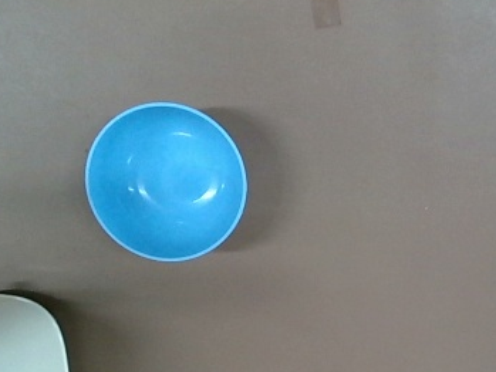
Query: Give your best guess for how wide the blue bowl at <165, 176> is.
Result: around 13.4 cm
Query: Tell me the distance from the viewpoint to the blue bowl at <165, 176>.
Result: around 50.2 cm
